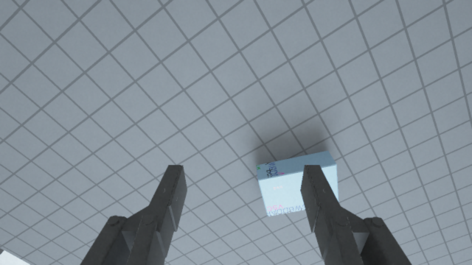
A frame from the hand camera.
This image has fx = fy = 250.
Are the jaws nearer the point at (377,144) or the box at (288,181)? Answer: the box at (288,181)
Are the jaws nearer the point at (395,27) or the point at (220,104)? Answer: the point at (220,104)
